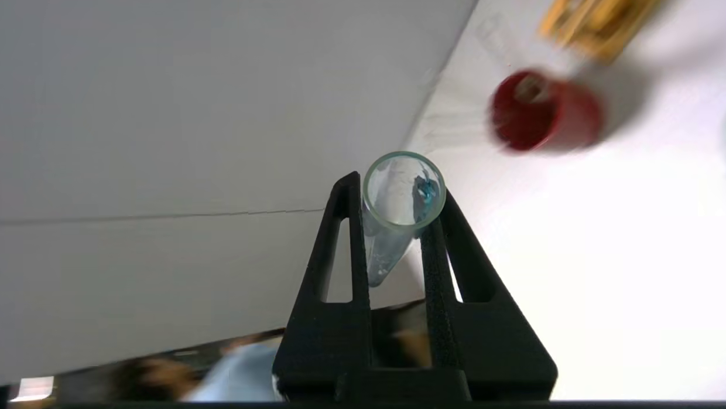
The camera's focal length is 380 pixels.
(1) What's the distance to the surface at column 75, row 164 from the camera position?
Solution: It's 457 mm away.
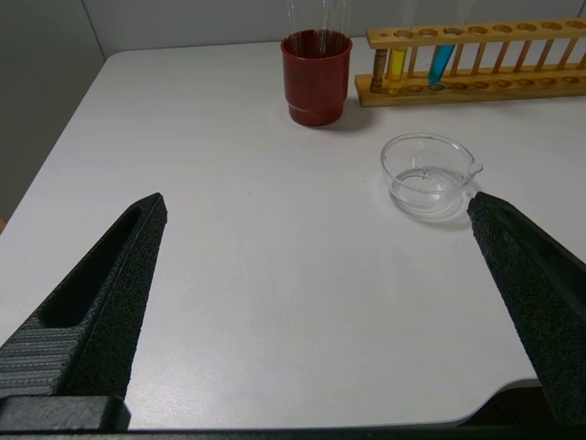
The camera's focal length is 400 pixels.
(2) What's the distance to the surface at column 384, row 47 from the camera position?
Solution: It's 451 mm away.
